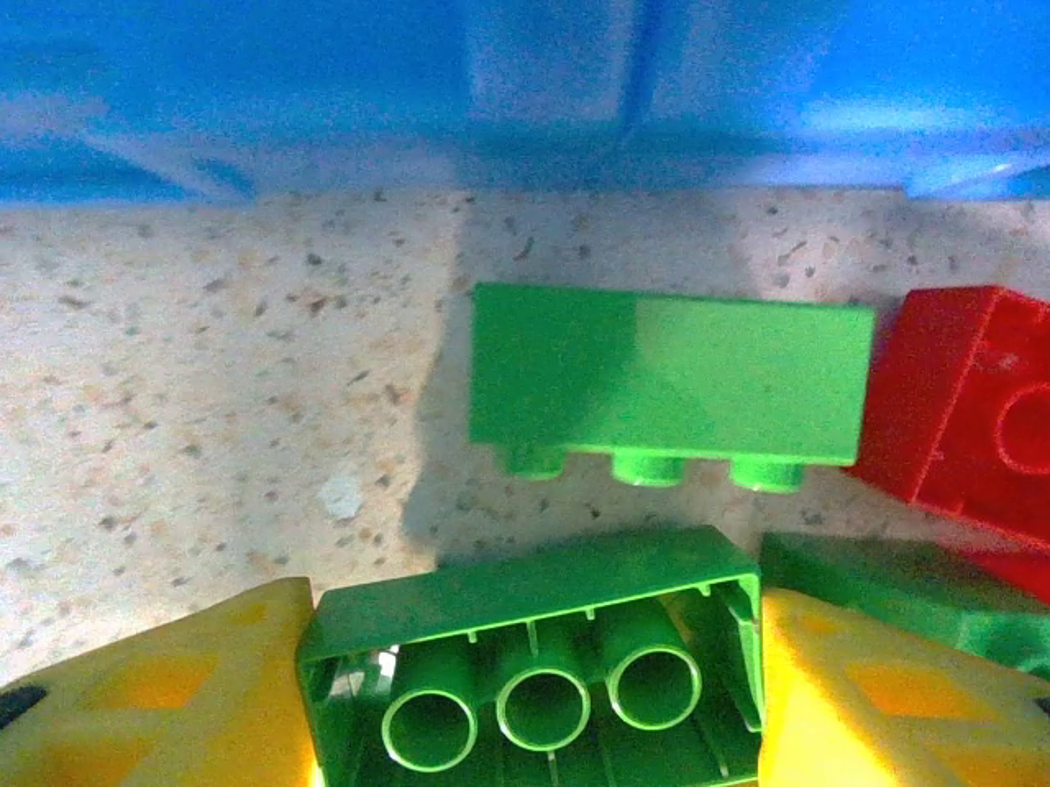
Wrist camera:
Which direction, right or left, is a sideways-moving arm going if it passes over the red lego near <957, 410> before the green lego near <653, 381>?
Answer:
Left
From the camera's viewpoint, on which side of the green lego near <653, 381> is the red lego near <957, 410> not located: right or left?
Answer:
Left
